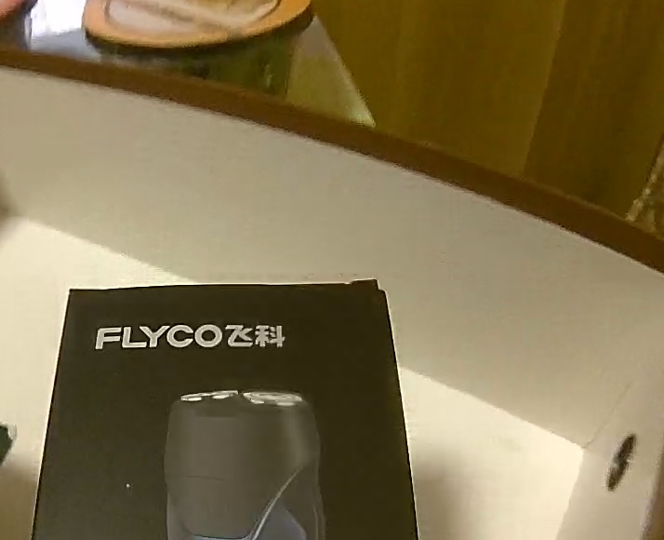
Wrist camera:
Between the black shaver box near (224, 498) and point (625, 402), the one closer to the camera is the black shaver box near (224, 498).
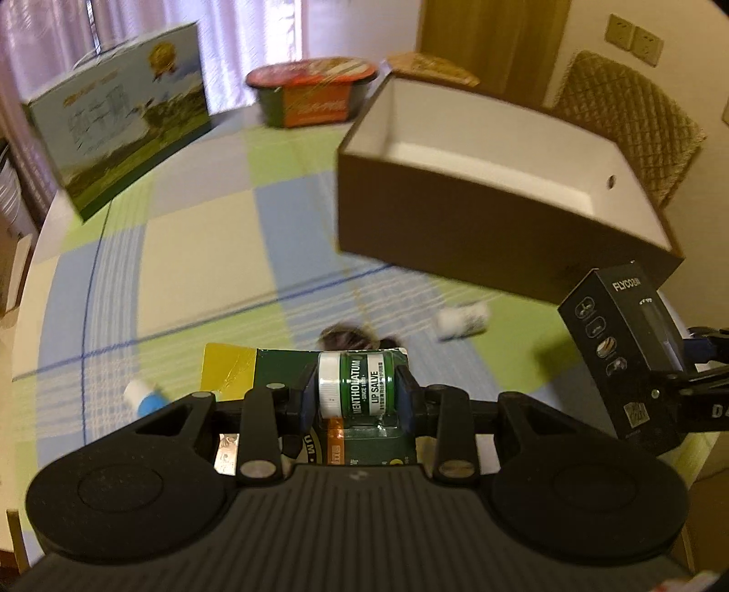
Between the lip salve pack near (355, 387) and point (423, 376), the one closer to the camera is the lip salve pack near (355, 387).
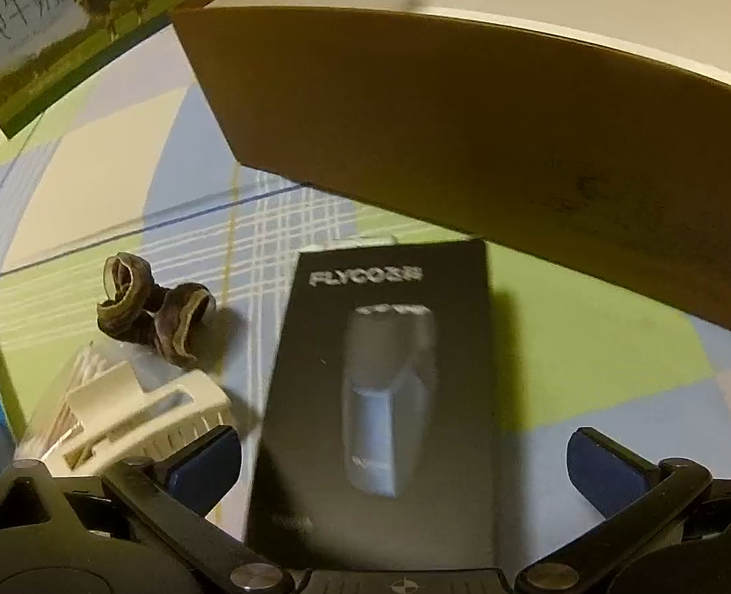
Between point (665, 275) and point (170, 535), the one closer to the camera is point (170, 535).
